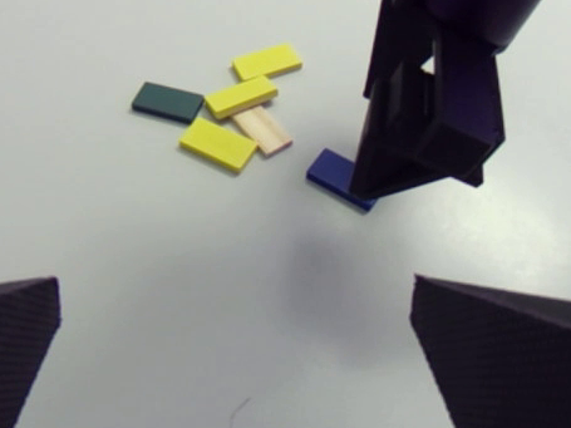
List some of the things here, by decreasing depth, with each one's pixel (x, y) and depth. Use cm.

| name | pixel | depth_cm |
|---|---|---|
| yellow block | [279, 59] | 37.2 |
| dark green block | [152, 99] | 35.5 |
| yellow block | [257, 90] | 35.0 |
| natural wooden block | [256, 122] | 34.1 |
| yellow block | [211, 141] | 33.3 |
| dark blue block | [331, 172] | 31.5 |

